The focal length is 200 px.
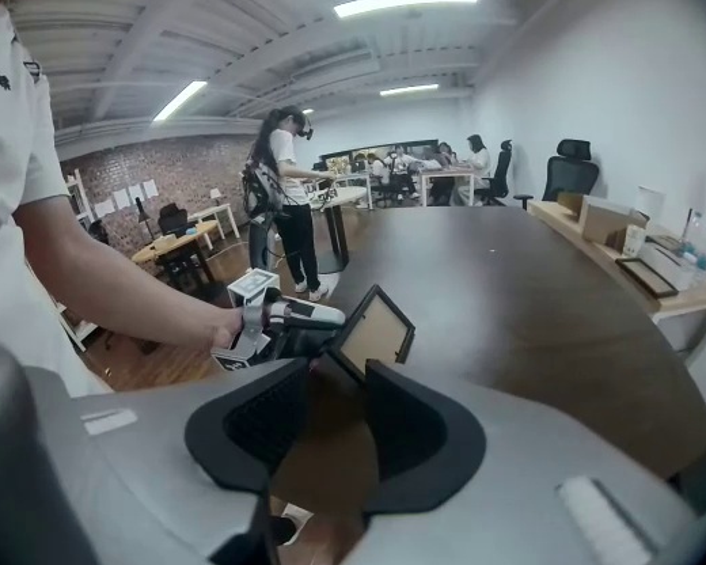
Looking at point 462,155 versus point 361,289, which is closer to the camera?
point 361,289

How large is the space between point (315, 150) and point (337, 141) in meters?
0.60

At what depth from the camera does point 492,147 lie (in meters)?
2.65

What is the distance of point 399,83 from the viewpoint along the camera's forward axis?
122.18 inches

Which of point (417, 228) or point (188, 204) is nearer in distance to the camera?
point (417, 228)

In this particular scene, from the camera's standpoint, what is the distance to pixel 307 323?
0.890 feet

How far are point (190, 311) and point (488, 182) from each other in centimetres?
324.6

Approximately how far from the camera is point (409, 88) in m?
2.79

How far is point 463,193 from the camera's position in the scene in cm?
255.5

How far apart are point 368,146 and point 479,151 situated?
113.07 inches

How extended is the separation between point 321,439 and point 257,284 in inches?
9.05

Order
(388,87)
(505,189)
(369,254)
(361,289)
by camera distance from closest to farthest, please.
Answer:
(361,289), (369,254), (505,189), (388,87)

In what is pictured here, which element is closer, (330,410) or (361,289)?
(330,410)

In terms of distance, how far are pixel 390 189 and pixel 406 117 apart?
80.37 inches

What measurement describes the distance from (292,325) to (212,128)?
4657 millimetres

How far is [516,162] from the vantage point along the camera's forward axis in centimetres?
208.1

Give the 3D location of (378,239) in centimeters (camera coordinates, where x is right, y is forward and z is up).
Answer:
(8.7, 69.2, 14.7)

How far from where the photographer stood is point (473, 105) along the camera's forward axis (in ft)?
9.42

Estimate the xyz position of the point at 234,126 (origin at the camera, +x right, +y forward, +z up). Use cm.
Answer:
(-245.7, 318.5, 322.5)

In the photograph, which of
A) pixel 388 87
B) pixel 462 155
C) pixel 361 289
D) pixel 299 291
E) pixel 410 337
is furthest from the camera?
pixel 462 155

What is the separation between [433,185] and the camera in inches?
124.59

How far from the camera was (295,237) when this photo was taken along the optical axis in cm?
133.1

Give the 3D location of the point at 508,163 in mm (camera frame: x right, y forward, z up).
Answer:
(2083, 2102, 1523)
